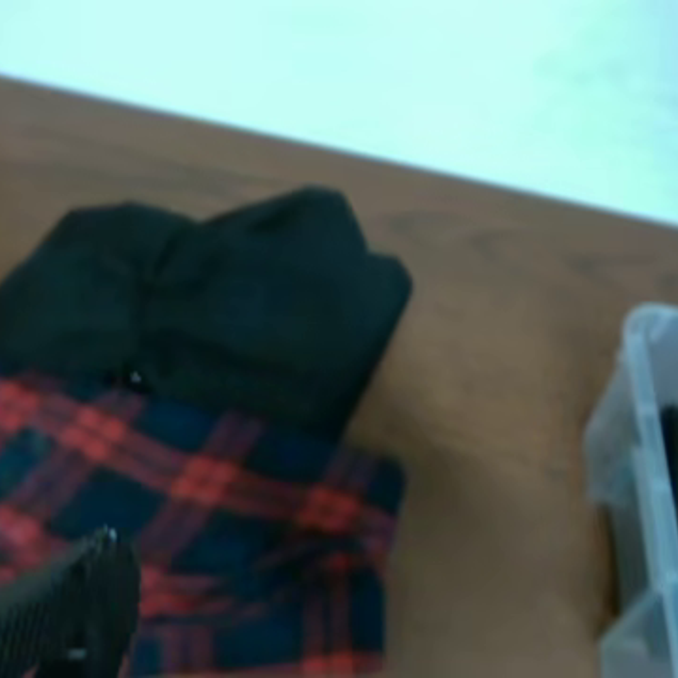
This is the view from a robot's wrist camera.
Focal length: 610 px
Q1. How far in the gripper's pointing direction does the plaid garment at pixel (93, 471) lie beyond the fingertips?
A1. about 23.6 centimeters

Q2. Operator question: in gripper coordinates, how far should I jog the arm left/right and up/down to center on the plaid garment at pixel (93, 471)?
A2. 20.4 centimeters to the left, 17.1 centimeters down

